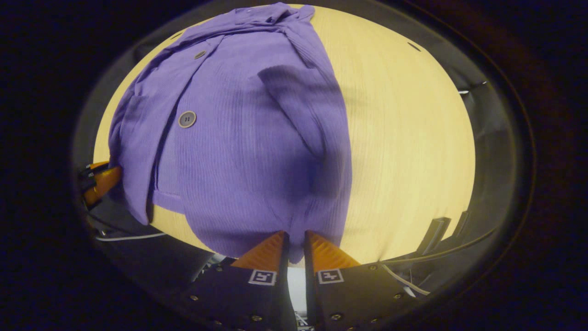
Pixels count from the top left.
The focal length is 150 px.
Q1. Tell me if the spot at pixel (x=351, y=94) is beyond 10 inches from the camera. Write 1 for yes and 0 for no.
A1. 0

Q2. Find the distance between the spot at pixel (x=368, y=195) and the camera. Use inches. Leave out the unit.
A2. 5.1

Q3. Please estimate how far the spot at pixel (x=351, y=94) lies from the spot at pixel (x=355, y=216). Use inches. Leave out the unit.
A3. 5.6

Q4. Depth estimate for the spot at pixel (x=208, y=235), please. Use inches. Leave out the unit.
A4. 4.8

